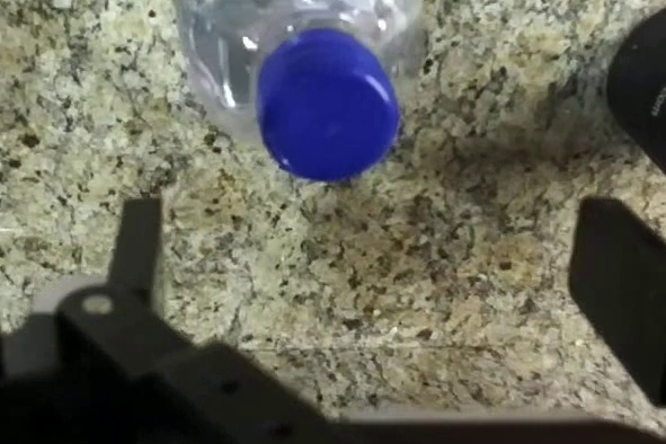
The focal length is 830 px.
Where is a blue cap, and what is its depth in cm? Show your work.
Position in the image: (329, 113)
Edge pixels: (290, 39), (358, 174)
Size in the image = sqrt((358 - 290)**2 + (174 - 39)**2) = 151 px
Actual size ~ 3.4 cm
Distance from the camera = focal length * actual size / size in the image = 830 * 3.4 / 151 = 18.7 cm
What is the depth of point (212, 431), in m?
0.085
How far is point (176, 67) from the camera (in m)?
0.363
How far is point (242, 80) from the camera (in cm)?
20.8
